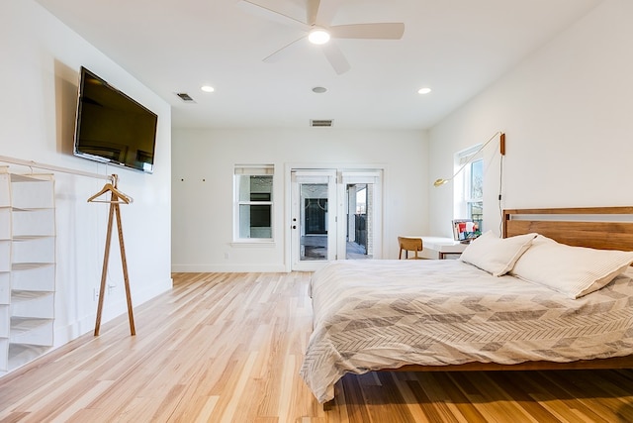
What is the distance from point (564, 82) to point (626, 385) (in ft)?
7.48

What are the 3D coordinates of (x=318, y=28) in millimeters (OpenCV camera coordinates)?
(18, -1322, 2158)

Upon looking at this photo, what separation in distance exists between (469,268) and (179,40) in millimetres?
3292

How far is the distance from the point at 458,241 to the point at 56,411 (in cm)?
405

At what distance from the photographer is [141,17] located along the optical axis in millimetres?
2361

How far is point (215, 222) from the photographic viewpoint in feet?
18.1

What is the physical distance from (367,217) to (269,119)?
254cm

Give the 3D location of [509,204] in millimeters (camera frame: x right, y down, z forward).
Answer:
(2098, -75, 3240)

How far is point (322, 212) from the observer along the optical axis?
18.6ft

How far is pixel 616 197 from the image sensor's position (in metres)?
2.11

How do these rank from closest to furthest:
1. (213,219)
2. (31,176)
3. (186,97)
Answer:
(31,176) < (186,97) < (213,219)

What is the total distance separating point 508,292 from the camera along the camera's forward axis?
72.0 inches

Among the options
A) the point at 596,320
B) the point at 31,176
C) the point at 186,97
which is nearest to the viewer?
the point at 596,320

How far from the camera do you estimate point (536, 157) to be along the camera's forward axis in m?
2.84

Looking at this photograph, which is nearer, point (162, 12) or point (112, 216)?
point (162, 12)

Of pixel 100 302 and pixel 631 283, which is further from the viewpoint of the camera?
pixel 100 302

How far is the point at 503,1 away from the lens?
216cm

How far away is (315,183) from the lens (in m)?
5.62

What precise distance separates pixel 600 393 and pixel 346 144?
456 cm

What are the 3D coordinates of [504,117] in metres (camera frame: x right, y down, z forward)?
(2.09, -1.04, 3.31)

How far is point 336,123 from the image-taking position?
515 centimetres

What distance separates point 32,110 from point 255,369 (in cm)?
253
